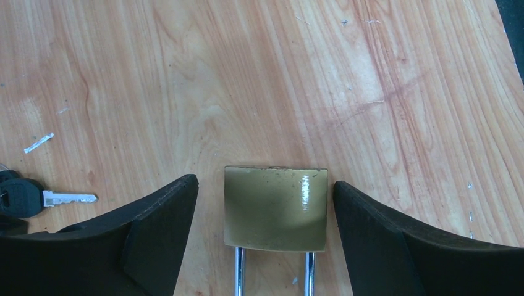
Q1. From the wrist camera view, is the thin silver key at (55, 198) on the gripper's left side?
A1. Yes

